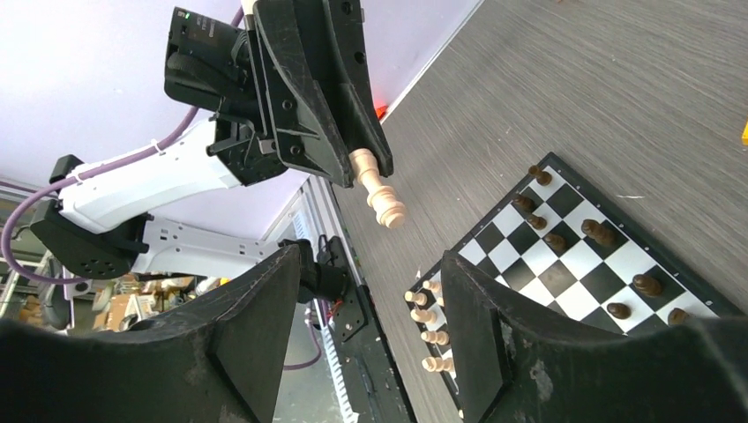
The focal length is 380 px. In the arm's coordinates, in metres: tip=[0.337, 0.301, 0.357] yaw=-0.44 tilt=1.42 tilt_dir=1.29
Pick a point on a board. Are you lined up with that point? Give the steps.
Board: at (575, 279)
Spot straight below the gripper: (621, 345)
Offset right in the picture ≈ -0.022 m
Offset up in the picture ≈ 0.066 m
Picture right, in the arm's axes = (cos(yaw), sin(yaw)) = (cos(-0.44), sin(-0.44)) = (0.905, -0.426)
Picture up, in the arm's axes = (-sin(yaw), cos(yaw)) = (0.426, 0.905)
Move = offset right · picture right + offset up · picture up = -0.022 · (0.905, -0.426) + 0.066 · (0.426, 0.905) = (0.008, 0.069) m
New position = tip + move = (0.337, 0.301) + (0.008, 0.069) = (0.345, 0.370) m
Distance to move = √(0.008² + 0.069²) = 0.069 m
Lined up (within 0.02 m)? 0.069 ≥ 0.02, so no
